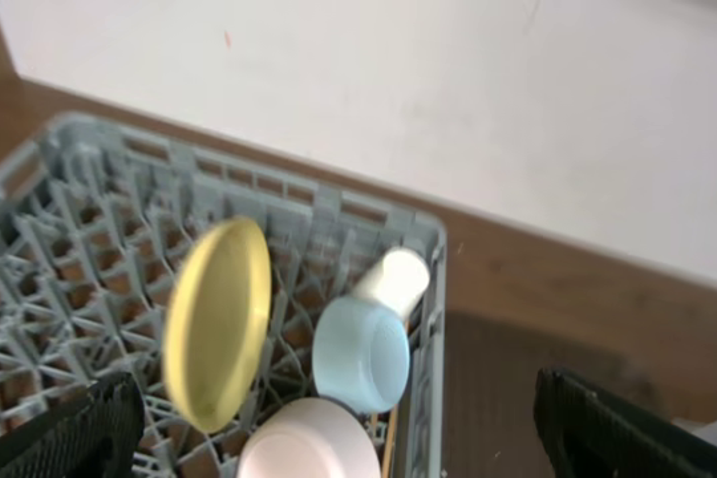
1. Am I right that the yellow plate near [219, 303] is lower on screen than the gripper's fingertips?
No.
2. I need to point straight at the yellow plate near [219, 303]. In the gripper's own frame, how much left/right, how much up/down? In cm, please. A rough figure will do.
Left: 11 centimetres, down: 16 centimetres.
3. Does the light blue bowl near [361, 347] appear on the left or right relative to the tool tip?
Right.
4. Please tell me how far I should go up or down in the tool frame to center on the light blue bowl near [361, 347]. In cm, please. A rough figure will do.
Down: 18 centimetres.
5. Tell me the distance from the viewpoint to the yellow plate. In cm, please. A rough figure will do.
40 centimetres.
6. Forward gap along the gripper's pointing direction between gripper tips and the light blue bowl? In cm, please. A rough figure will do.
23 centimetres.
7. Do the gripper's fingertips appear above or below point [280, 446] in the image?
Above.
